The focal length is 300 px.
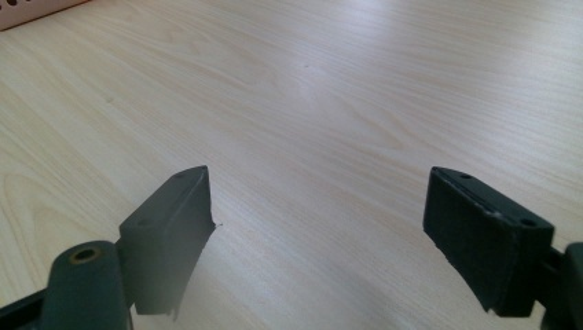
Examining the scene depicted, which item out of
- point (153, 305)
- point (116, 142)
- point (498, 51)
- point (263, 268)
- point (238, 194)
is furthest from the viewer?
point (498, 51)

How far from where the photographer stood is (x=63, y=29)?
0.319 metres

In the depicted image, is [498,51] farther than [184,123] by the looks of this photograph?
Yes

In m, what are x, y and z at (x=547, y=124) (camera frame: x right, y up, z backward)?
(0.176, 0.028, -0.203)

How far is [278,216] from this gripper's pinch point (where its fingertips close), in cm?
5.8

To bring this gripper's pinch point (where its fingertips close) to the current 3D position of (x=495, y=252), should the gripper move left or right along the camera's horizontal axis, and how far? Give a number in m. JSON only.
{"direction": "right", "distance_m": 0.039}

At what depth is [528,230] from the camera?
0.208 ft

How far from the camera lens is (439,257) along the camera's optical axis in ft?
0.478

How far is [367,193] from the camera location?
172 mm

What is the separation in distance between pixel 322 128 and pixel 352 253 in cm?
9.2

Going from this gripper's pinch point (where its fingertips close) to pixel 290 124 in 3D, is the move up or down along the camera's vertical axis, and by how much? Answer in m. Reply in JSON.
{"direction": "up", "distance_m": 0.035}

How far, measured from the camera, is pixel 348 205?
0.167 metres

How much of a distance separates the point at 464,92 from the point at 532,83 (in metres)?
0.058

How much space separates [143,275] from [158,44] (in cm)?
28.2

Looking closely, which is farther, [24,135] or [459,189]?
[24,135]

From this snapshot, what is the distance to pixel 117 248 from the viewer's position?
0.213ft

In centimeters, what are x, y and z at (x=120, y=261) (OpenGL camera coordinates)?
(-3.8, -2.1, -6.5)

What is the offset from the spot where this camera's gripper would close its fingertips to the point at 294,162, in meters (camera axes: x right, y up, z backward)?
(-0.006, 0.008, -0.076)

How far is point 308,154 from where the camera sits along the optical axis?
7.58 inches

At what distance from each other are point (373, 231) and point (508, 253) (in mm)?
92

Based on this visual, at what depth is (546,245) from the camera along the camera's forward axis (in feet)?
0.211

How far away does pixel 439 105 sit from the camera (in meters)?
0.220

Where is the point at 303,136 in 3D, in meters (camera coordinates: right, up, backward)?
(0.008, 0.019, -0.203)

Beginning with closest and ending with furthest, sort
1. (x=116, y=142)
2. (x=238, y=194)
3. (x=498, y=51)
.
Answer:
(x=238, y=194) → (x=116, y=142) → (x=498, y=51)

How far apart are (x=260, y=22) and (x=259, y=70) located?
0.090m

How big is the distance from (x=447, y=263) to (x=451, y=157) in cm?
7.2
